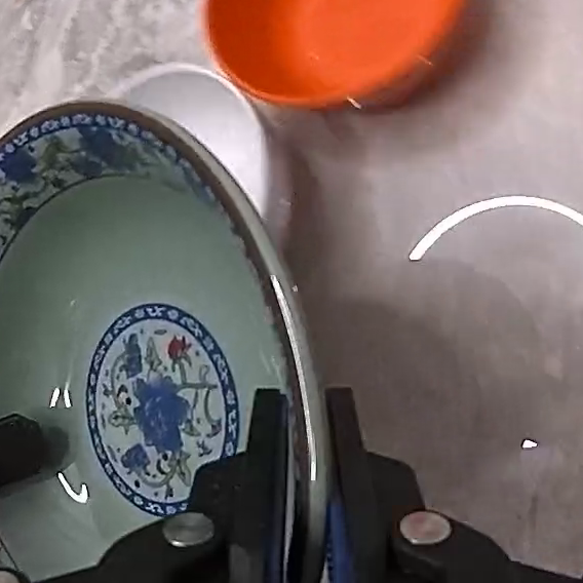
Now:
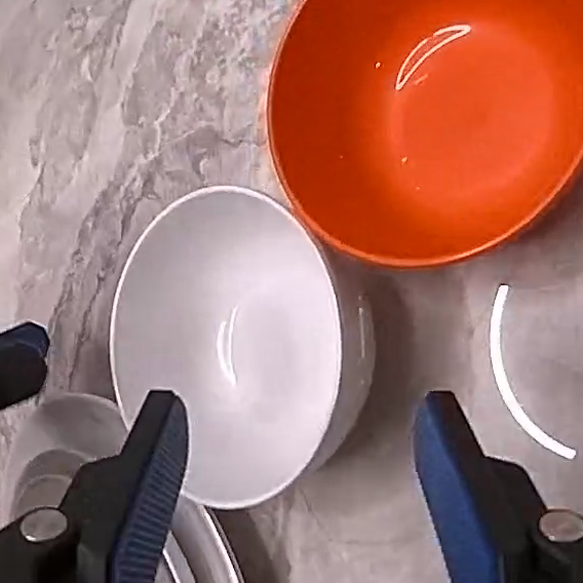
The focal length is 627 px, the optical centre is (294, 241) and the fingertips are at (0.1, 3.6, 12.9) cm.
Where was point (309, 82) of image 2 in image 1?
out of view
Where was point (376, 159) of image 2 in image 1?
[292, 41]
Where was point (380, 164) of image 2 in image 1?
[295, 43]
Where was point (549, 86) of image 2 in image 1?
out of view
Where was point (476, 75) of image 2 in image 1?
out of view
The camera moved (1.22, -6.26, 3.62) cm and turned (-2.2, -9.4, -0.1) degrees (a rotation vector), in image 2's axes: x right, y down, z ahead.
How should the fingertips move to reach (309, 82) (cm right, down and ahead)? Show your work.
In image 1: out of view, so can't triangulate
Depth by eye ≈ 21.3 cm
Right of the camera = (x − centre x) × depth ÷ focal length = (309 − 294) × 21.3 ÷ 627 = 0.5 cm
Down from the camera = (y − centre y) × depth ÷ focal length = (82 − 241) × 21.3 ÷ 627 = -5.4 cm
Offset = (right, down, depth) − fingertips = (0.5, -5.4, 21.3) − (0.1, 3.6, 12.9) = (0.4, -9.0, 8.4) cm
Between the fingers? no
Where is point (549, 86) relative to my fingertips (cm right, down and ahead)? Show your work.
In image 1: out of view, so can't triangulate
Depth by eye ≈ 18.8 cm
Right of the camera ≈ 8.3 cm
Down from the camera ≈ -5.1 cm
Offset = (right, down, depth) − fingertips = (8.3, -5.1, 18.8) − (0.1, 3.6, 12.9) = (8.2, -8.7, 5.9) cm
Between the fingers? no
